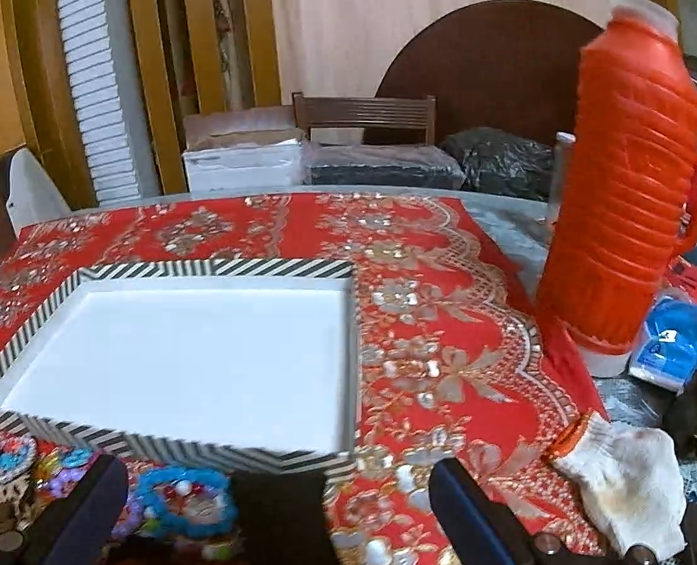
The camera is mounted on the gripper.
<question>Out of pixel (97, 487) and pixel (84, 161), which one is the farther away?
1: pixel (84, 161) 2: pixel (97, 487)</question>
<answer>1: pixel (84, 161)</answer>
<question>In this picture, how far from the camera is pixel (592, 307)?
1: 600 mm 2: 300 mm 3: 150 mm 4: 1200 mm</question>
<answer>2: 300 mm</answer>
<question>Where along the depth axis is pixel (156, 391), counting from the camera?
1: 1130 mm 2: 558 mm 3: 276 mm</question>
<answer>3: 276 mm</answer>
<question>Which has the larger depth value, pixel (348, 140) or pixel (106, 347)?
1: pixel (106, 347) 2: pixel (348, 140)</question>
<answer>2: pixel (348, 140)</answer>
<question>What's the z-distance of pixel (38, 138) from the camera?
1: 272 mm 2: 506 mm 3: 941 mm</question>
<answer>3: 941 mm</answer>
